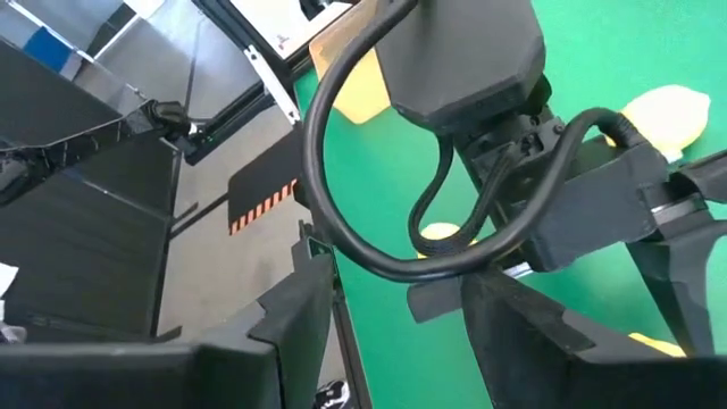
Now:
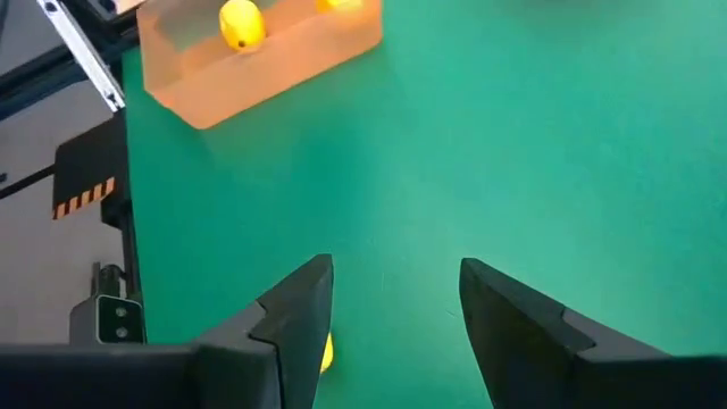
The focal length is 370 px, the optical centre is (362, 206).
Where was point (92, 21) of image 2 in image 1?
[275, 62]
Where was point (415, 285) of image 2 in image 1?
hidden
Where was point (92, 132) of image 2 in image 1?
[253, 163]
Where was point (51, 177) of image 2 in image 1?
[226, 203]
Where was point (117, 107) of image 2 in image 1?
[295, 120]
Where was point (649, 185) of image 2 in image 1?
out of view
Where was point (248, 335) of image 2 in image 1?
on the gripper
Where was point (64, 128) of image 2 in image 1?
[233, 163]
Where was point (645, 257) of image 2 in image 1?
out of view
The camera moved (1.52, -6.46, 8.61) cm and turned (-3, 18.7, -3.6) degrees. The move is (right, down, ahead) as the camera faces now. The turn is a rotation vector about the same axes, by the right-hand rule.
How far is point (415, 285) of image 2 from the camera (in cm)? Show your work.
Same point in image 1: hidden, so can't triangulate
Estimated depth ≈ 27.8 cm
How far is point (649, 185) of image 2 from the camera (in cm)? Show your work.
Same point in image 1: out of view, so can't triangulate
Estimated depth ≈ 27.0 cm
